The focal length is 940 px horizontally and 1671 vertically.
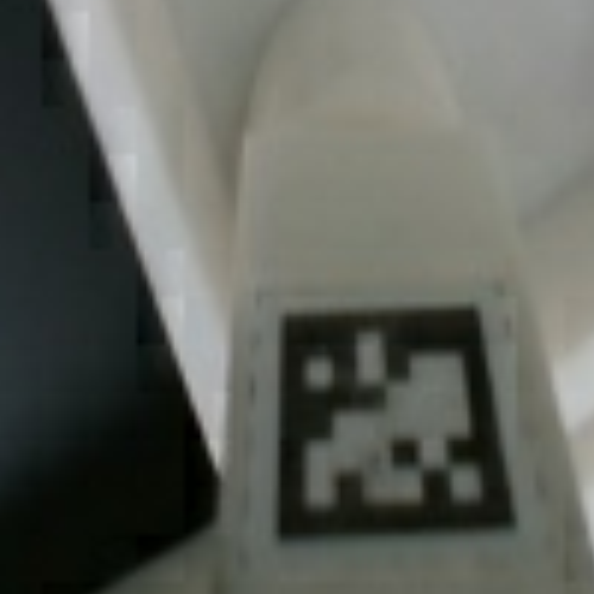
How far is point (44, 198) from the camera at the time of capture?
0.15m

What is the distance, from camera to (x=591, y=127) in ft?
0.48

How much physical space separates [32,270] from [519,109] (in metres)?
0.08

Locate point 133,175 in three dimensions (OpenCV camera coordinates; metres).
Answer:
(-0.021, -0.009, 0.120)

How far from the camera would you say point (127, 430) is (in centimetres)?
16.2

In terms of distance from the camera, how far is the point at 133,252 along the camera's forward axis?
15.3cm

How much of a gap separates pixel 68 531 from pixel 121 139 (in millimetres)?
62

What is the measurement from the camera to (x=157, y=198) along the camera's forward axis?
0.395 feet

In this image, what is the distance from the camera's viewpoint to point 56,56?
0.476ft

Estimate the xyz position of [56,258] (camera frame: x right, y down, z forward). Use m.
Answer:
(-0.039, -0.004, 0.154)

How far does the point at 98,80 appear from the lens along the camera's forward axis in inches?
4.58

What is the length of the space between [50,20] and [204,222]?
3.3 cm

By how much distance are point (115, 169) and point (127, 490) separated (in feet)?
0.17

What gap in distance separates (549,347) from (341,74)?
3.8cm

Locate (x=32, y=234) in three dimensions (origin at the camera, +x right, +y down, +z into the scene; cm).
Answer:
(-4.2, -0.6, 15.2)

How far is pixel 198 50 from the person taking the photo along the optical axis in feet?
0.47

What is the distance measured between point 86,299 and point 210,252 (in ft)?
0.11

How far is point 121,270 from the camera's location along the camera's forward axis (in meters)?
0.15
